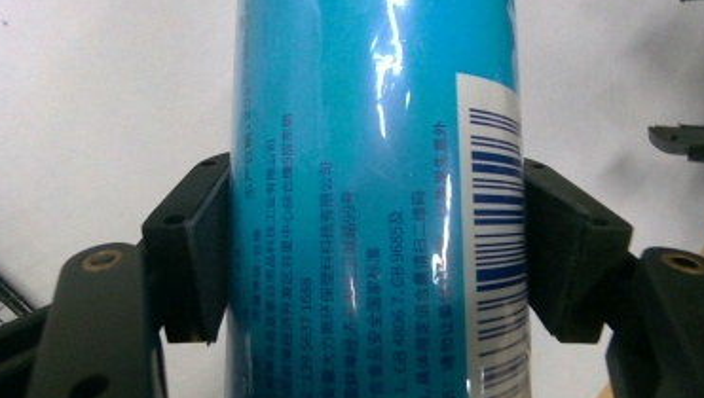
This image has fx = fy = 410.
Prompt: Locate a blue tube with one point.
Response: (376, 154)

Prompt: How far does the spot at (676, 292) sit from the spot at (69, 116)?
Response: Approximately 9.7 inches.

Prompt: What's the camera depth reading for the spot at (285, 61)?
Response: Approximately 3.0 inches.

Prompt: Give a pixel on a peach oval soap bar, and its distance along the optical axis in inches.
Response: Not in frame.

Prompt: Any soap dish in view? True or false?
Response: False.

